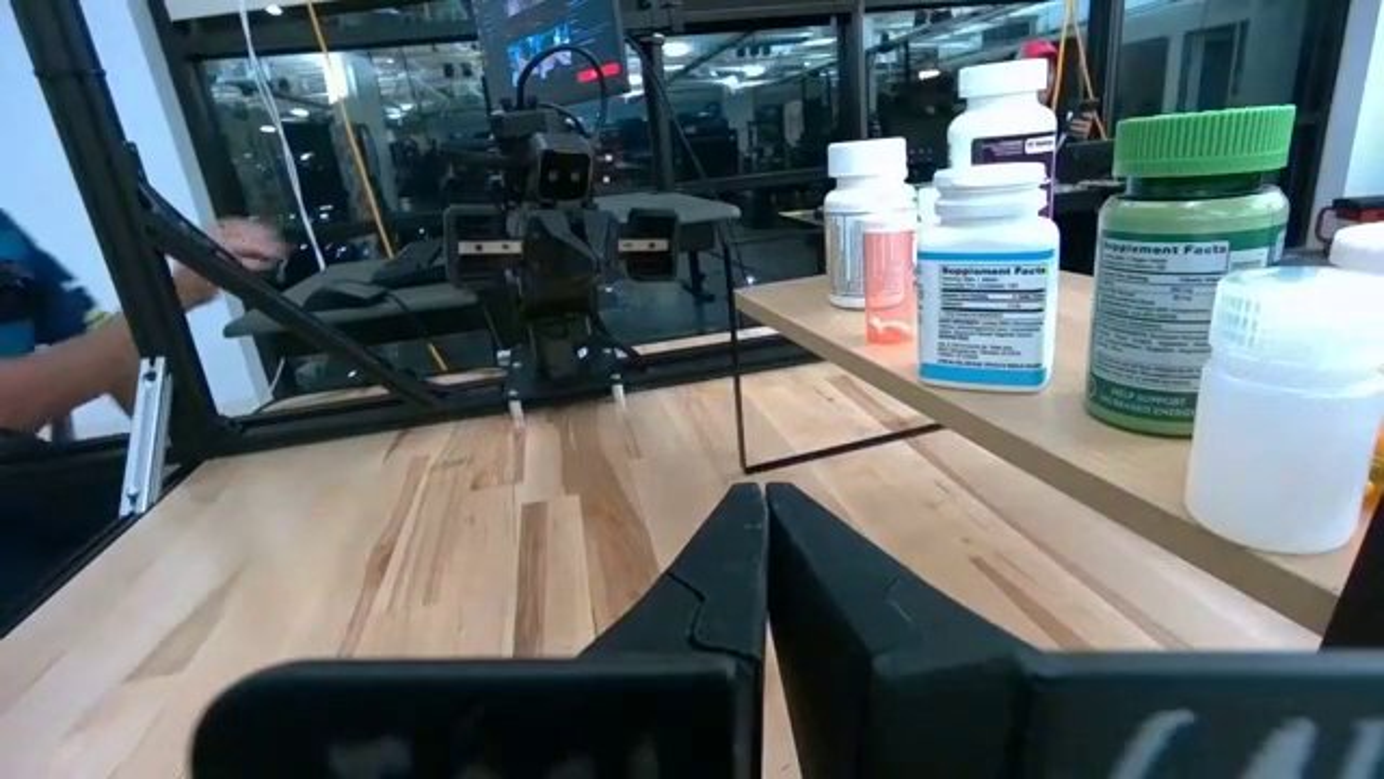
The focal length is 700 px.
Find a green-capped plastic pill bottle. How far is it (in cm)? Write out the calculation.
Position in the image: (1194, 226)
Edge pixels: (1177, 436), (1201, 112)
Apparent span = sqrt((1201 - 1177)**2 + (436 - 112)**2) = 325 px
Physical span ~ 9.5 cm
Depth = focal length * physical span / apparent span = 700 * 9.5 / 325 = 20.5 cm
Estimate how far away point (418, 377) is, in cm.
72.8
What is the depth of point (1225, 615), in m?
0.35
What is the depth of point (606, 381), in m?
0.73
